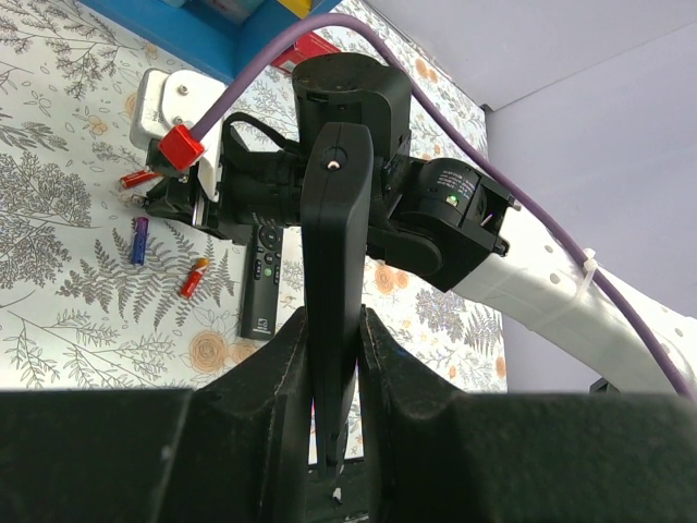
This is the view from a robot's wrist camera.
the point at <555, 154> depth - 90.4 centimetres
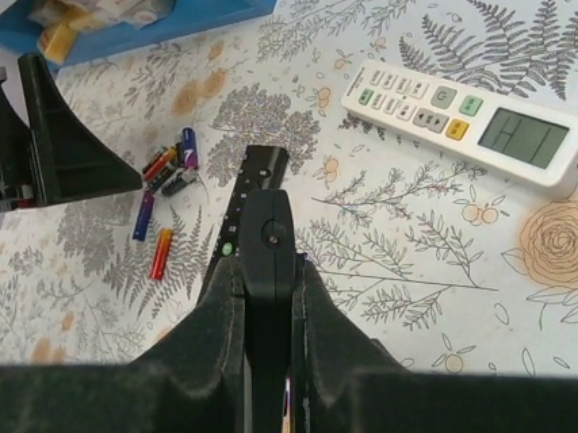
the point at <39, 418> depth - 3.3 centimetres
